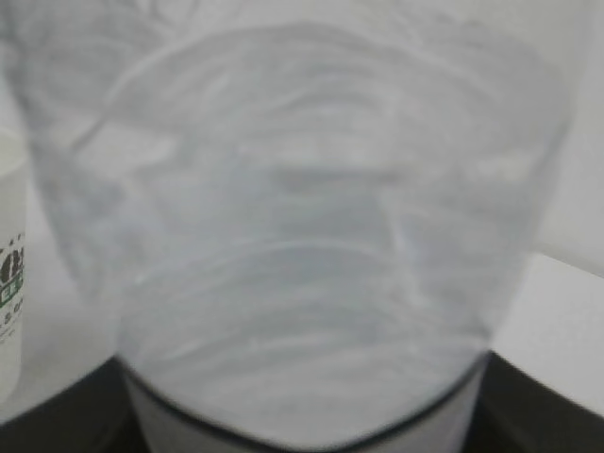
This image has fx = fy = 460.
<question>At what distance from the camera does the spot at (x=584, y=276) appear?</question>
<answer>17.1in, roughly.</answer>
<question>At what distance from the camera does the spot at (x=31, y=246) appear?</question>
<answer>15.6in, roughly.</answer>
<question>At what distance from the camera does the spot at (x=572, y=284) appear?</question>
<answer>16.6in, roughly.</answer>
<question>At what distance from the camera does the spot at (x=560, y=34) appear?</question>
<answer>14.2in, roughly.</answer>
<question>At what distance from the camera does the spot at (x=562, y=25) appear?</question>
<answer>14.1in, roughly.</answer>
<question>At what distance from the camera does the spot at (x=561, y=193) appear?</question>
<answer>17.0in, roughly.</answer>
